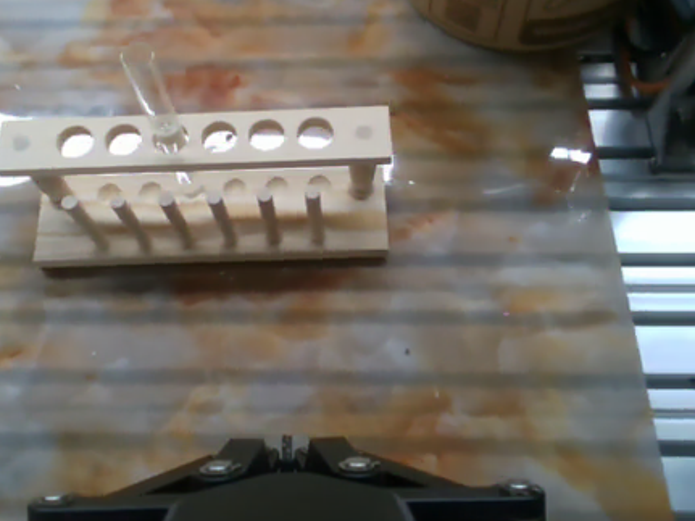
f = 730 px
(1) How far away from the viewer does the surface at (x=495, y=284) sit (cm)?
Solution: approximately 48.2 cm
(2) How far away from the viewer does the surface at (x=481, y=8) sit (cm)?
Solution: approximately 51.4 cm
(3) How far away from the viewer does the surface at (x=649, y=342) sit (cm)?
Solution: approximately 46.9 cm
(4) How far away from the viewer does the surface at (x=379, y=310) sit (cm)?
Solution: approximately 47.5 cm
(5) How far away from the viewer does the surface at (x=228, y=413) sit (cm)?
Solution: approximately 45.0 cm
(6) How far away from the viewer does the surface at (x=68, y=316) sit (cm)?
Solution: approximately 47.3 cm
